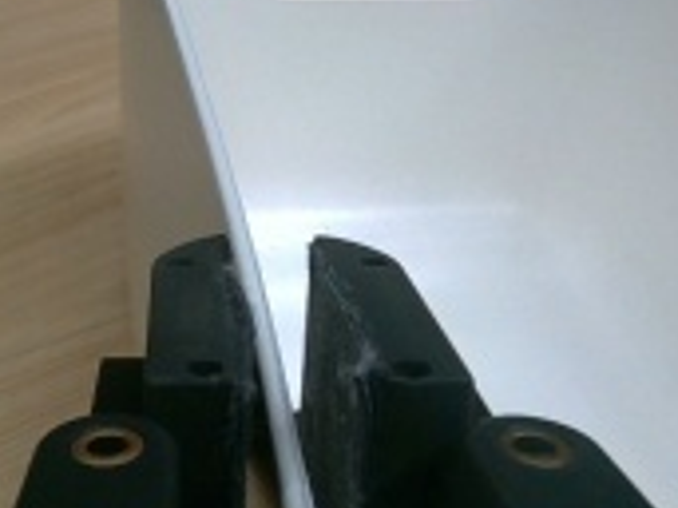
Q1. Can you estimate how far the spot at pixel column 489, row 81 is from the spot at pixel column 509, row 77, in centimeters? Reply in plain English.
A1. The estimated distance from the spot at pixel column 489, row 81 to the spot at pixel column 509, row 77 is 0.7 centimetres.

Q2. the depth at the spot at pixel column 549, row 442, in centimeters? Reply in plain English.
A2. Looking through the camera, the spot at pixel column 549, row 442 is about 7.5 centimetres away.

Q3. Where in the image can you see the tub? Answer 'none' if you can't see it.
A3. column 640, row 208

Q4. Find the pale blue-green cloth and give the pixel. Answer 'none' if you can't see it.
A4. none

